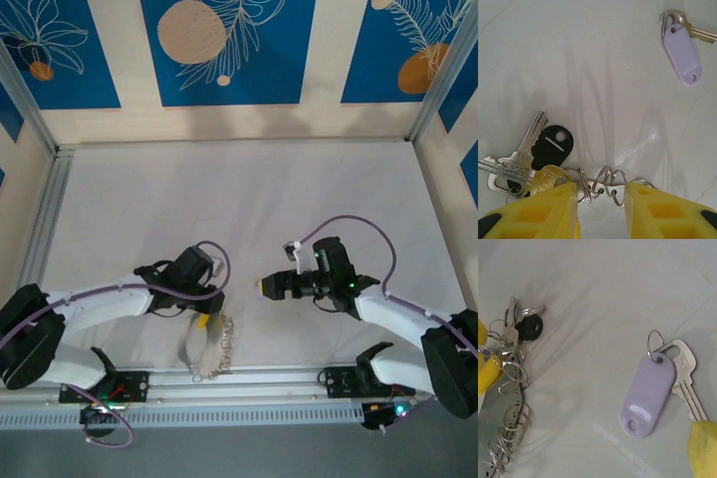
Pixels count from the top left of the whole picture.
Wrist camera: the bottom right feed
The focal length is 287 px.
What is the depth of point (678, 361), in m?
0.150
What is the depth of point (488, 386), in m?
0.257
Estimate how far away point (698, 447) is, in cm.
8.8
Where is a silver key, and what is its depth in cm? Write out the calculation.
Position in the image: (686, 378)
Edges: (676, 339), (692, 420)
Apparent size = sqrt((692 - 676)^2 + (420 - 339)^2) = 83 px
True size ≈ 4.2 cm
Distance from the camera = focal length * true size / apparent size = 287 * 4.2 / 83 = 14.5 cm
